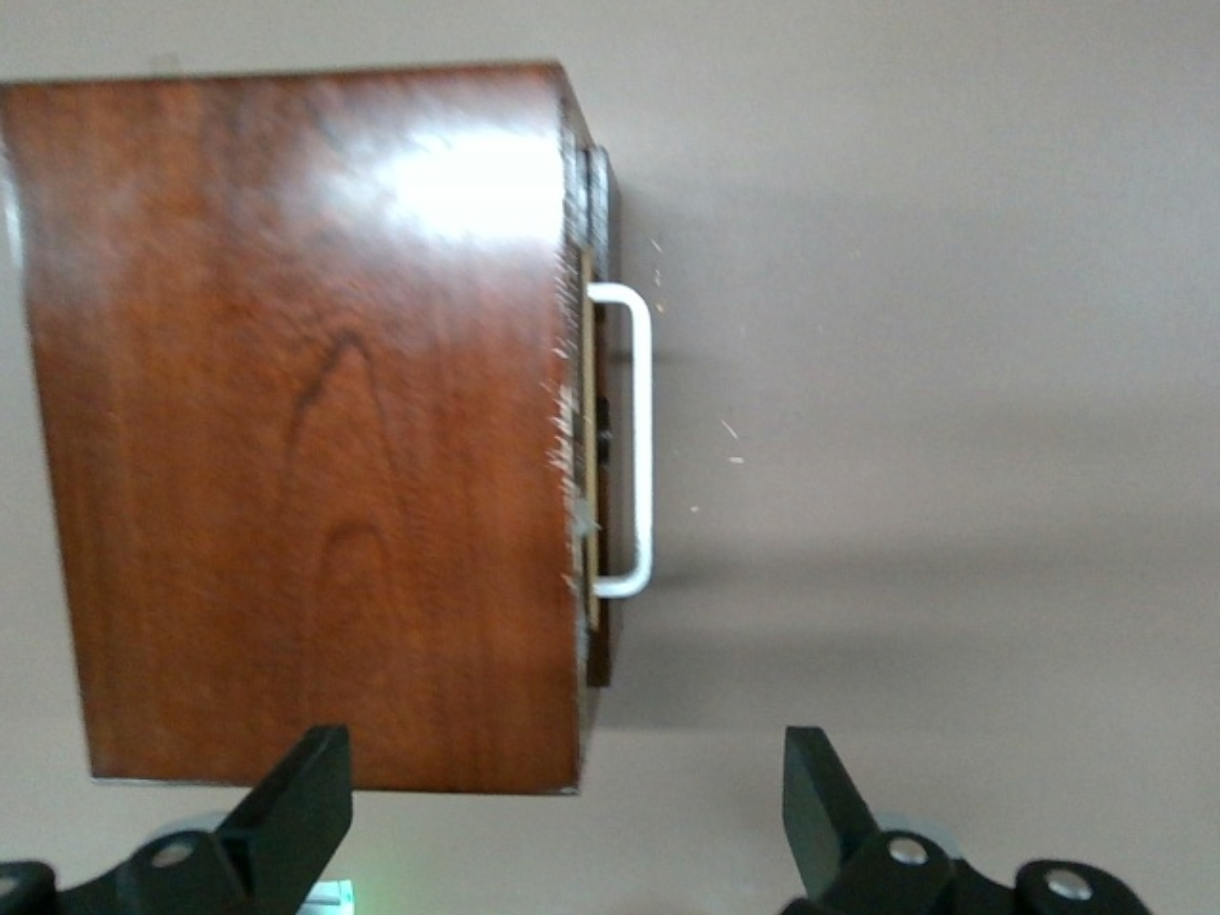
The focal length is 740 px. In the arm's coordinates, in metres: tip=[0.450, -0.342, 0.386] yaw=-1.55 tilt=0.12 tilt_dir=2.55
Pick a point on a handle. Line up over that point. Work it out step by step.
Handle: pixel (643, 439)
Spot straight below the gripper: (639, 450)
Gap right in the image: about 0.009 m
Gap up in the image: about 0.032 m
Image right, in the arm's axes = (cos(yaw), sin(yaw)) = (cos(-1.55), sin(-1.55)) = (0.021, -1.000)
Image up, in the arm's axes = (-sin(yaw), cos(yaw)) = (1.000, 0.021)
Move = gap right * image right + gap up * image up = 0.009 * (0.021, -1.000) + 0.032 * (1.000, 0.021) = (0.032, -0.008) m
Target = tip + move = (0.450, -0.342) + (0.032, -0.008) = (0.482, -0.350) m
Length of the move = sqrt(0.032^2 + (-0.008)^2) = 0.033 m
Lined up already (within 0.02 m)? 0.033 >= 0.02, so no
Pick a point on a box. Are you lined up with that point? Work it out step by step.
Box: pixel (304, 418)
Spot straight below the gripper: (639, 450)
Gap right in the image: about -0.147 m
Gap up in the image: about 0.052 m
Image right, in the arm's axes = (cos(yaw), sin(yaw)) = (cos(-1.55), sin(-1.55)) = (0.021, -1.000)
Image up, in the arm's axes = (-sin(yaw), cos(yaw)) = (1.000, 0.021)
Move = gap right * image right + gap up * image up = -0.147 * (0.021, -1.000) + 0.052 * (1.000, 0.021) = (0.049, 0.148) m
Target = tip + move = (0.450, -0.342) + (0.049, 0.148) = (0.499, -0.194) m
Length of the move = sqrt(0.049^2 + 0.148^2) = 0.156 m
Lined up (within 0.02 m)? 0.156 >= 0.02, so no
